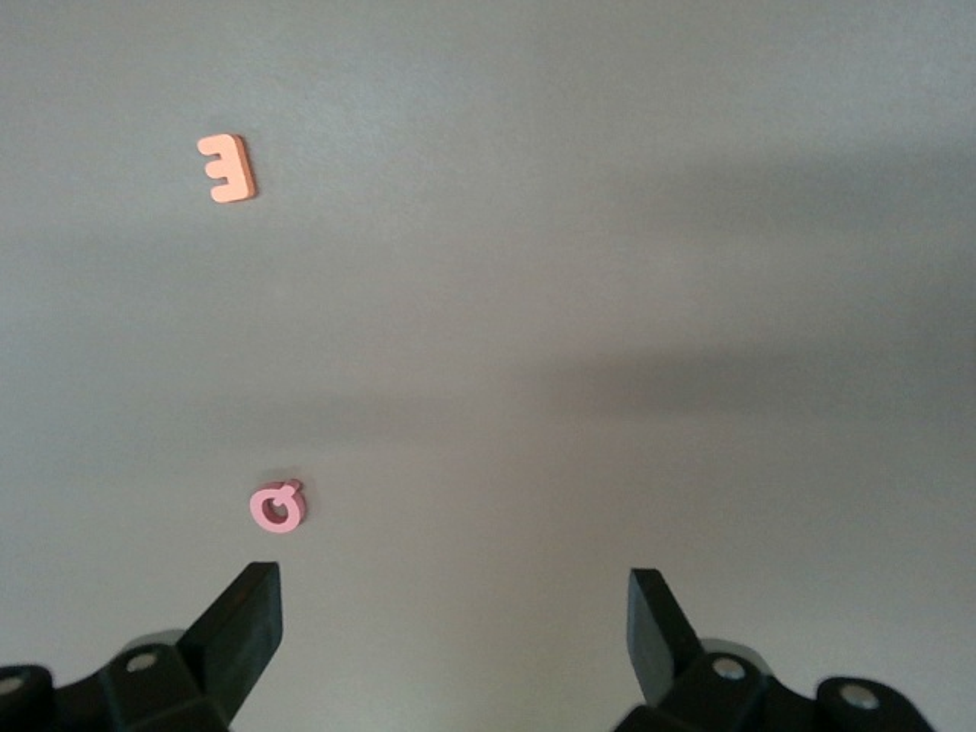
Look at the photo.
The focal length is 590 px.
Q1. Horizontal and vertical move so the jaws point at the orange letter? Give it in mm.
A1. Left: 121 mm, then up: 154 mm

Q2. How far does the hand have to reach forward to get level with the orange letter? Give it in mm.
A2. 146 mm

